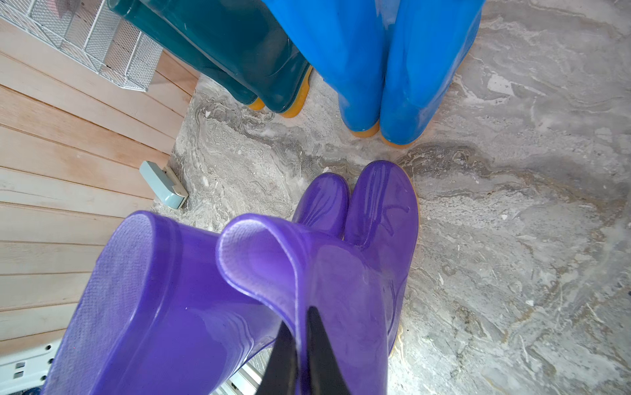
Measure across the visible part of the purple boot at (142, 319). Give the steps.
Real size: about 12.7 cm
Edges: (83, 294), (244, 362)
Size in the image = sqrt((244 - 83)^2 + (362 - 294)^2) = 175 px
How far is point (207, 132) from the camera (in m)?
0.562
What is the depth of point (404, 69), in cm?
16.5
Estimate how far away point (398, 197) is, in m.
0.285
